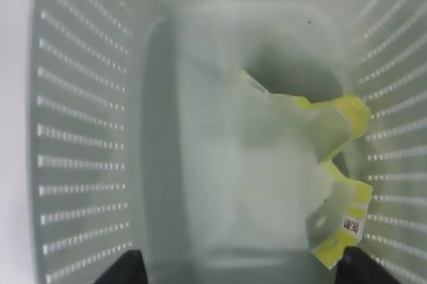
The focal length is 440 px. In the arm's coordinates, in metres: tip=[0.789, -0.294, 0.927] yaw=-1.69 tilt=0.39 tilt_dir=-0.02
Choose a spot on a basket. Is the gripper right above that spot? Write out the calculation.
Basket: pixel (88, 149)
Going straight down, the gripper lands at: (243, 204)
Offset right in the image ≈ -0.073 m
Offset up in the image ≈ 0.031 m
Image right, in the arm's axes = (cos(yaw), sin(yaw)) = (cos(-1.69), sin(-1.69)) = (-0.119, -0.993)
Image up, in the arm's axes = (-sin(yaw), cos(yaw)) = (0.993, -0.119)
Move = offset right × image right + offset up × image up = -0.073 × (-0.119, -0.993) + 0.031 × (0.993, -0.119) = (0.039, 0.069) m
Goal = tip + move = (0.789, -0.294) + (0.039, 0.069) = (0.828, -0.225) m
Distance to move = √(0.039² + 0.069²) = 0.079 m
Lined up (within 0.02 m)? 0.079 ≥ 0.02, so no
